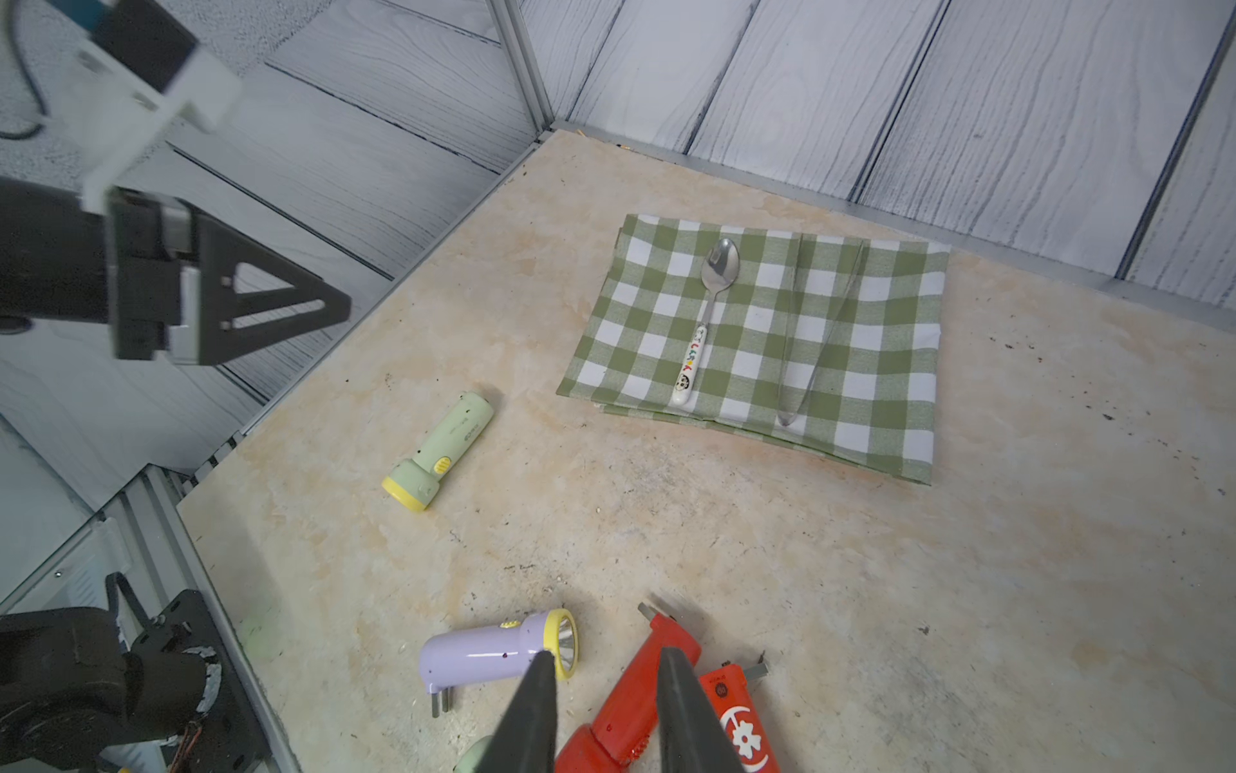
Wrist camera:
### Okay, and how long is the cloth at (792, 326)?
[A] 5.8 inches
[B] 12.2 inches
[B]

